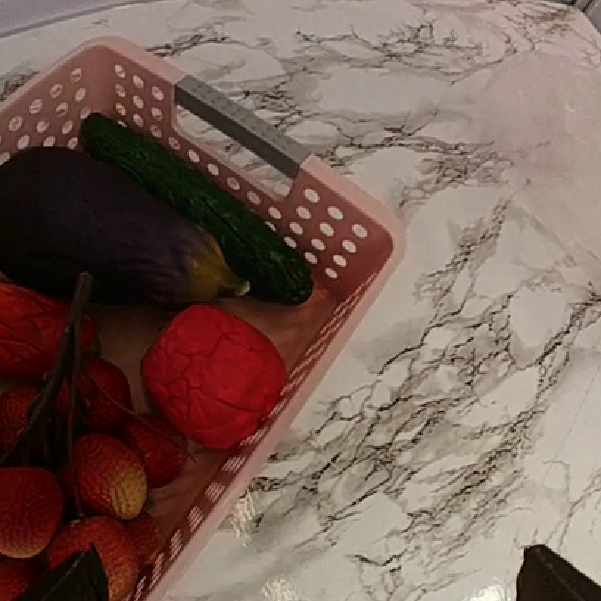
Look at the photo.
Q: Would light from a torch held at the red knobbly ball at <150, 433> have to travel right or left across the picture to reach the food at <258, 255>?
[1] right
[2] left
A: [1]
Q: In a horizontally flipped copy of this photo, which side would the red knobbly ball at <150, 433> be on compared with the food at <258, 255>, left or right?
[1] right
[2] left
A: [1]
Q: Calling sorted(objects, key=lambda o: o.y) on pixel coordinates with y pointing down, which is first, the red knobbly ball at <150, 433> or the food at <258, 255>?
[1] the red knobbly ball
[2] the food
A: [2]
